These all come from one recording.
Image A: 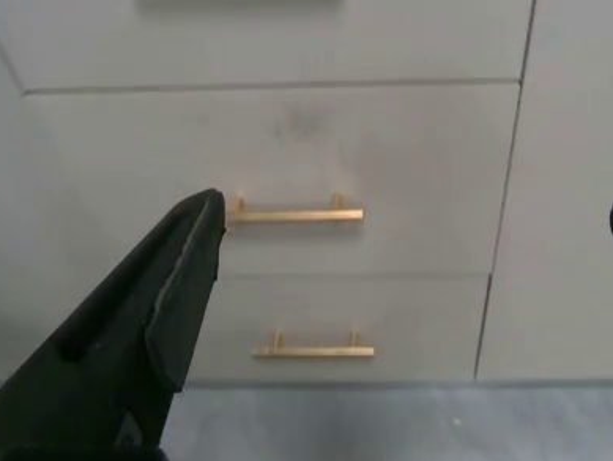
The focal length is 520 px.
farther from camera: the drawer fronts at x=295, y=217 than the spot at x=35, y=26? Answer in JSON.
{"estimate": true}
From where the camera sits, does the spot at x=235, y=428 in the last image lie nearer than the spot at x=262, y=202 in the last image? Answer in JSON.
{"estimate": false}
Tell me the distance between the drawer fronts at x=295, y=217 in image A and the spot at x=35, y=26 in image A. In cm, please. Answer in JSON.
{"estimate_cm": 24.5}
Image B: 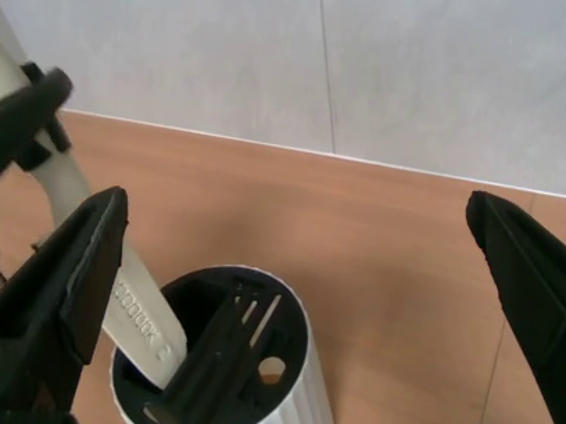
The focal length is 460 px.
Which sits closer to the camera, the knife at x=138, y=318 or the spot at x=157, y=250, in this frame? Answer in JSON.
{"estimate": "knife at x=138, y=318"}
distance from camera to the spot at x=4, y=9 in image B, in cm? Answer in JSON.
{"estimate_cm": 96.6}
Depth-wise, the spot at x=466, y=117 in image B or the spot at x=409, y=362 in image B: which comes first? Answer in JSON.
{"estimate": "spot at x=409, y=362 in image B"}
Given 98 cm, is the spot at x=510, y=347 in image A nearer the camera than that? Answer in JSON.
{"estimate": true}
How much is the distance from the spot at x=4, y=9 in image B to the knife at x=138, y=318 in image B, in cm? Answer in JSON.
{"estimate_cm": 99.6}
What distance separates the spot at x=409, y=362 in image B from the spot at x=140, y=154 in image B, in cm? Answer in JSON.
{"estimate_cm": 68.6}
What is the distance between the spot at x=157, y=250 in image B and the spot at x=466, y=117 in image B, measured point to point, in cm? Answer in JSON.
{"estimate_cm": 50.3}
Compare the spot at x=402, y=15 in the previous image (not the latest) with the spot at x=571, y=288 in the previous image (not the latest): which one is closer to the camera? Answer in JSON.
{"estimate": "spot at x=402, y=15 in the previous image (not the latest)"}
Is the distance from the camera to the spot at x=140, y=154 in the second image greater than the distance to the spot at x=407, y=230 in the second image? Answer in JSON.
{"estimate": true}
